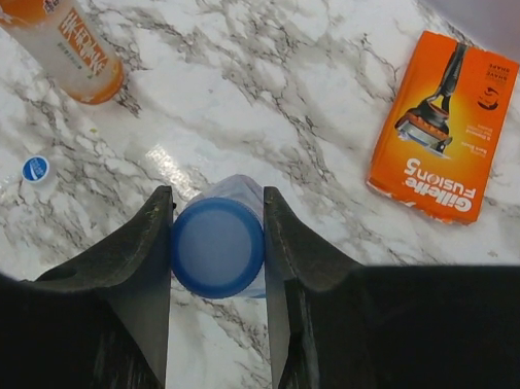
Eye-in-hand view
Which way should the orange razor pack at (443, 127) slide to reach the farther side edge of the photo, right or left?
Left
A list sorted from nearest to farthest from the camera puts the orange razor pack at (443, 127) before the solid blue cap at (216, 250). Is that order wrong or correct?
Wrong
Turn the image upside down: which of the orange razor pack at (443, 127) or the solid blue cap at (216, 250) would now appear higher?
The solid blue cap
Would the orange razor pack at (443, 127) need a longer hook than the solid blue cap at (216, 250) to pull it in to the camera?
Yes
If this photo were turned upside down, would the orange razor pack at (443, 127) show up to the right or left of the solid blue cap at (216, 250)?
Left
